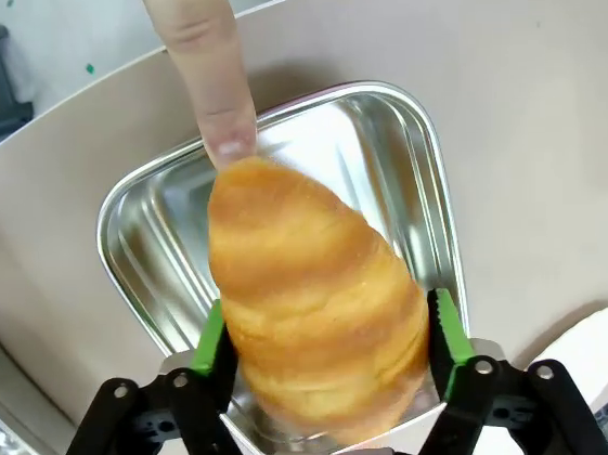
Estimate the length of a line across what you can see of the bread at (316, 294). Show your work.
Physical span ≈ 5.6 cm
Edges: (227, 326), (404, 264)
Span in the image = √((404 - 227)² + (326 - 264)²) = 188 px
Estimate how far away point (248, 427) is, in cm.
18.6
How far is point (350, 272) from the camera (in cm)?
10.0
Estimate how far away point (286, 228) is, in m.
0.099
